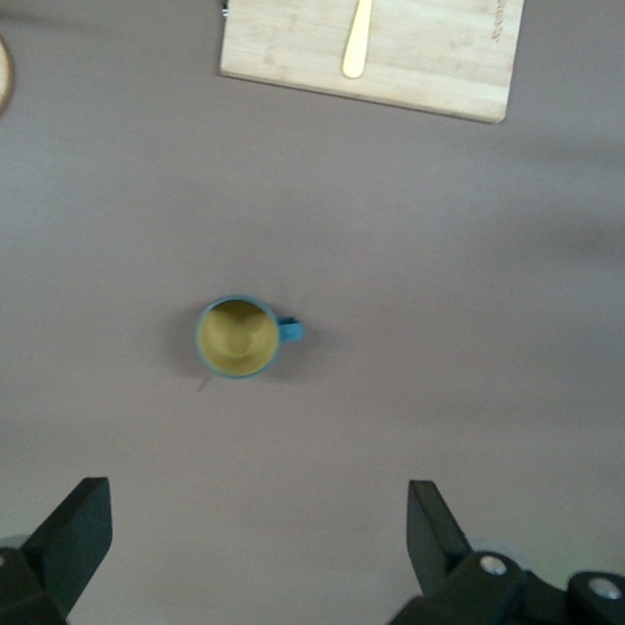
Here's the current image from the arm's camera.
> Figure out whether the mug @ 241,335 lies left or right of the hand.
left
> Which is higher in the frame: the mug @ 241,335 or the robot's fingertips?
the mug @ 241,335
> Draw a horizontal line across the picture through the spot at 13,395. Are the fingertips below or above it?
below
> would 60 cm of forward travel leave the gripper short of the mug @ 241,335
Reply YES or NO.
NO
